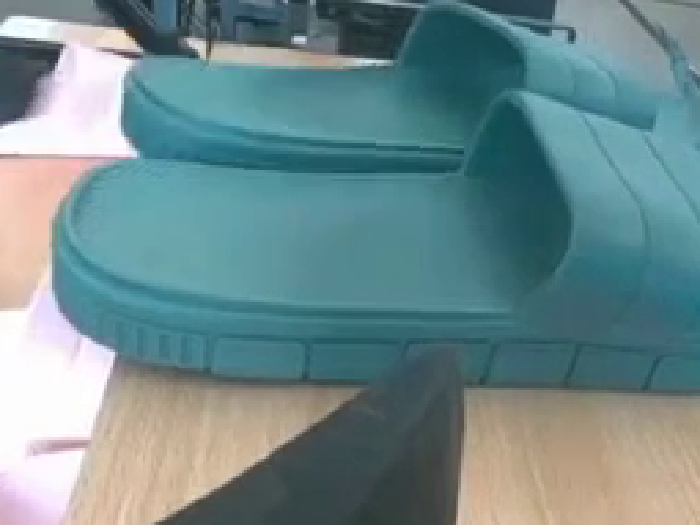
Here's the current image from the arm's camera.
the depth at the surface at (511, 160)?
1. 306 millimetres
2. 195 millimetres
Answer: 1.
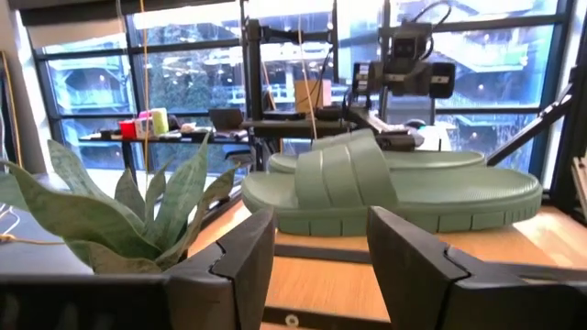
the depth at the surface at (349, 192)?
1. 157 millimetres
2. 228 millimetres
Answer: 2.
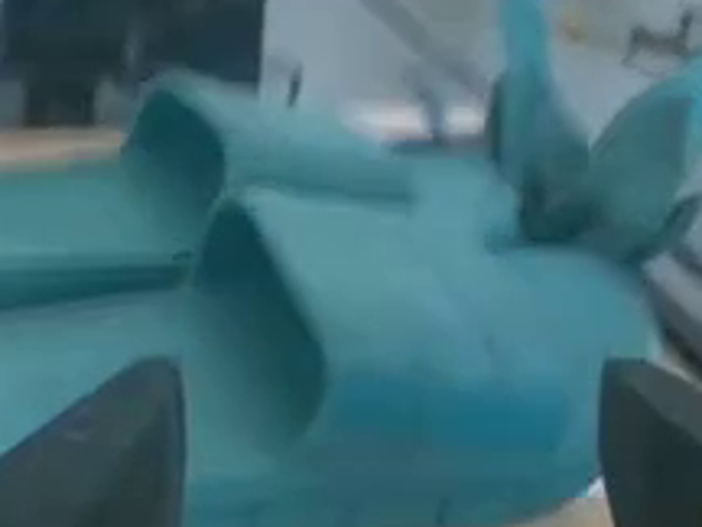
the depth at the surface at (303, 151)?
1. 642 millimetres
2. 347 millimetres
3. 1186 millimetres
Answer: 2.
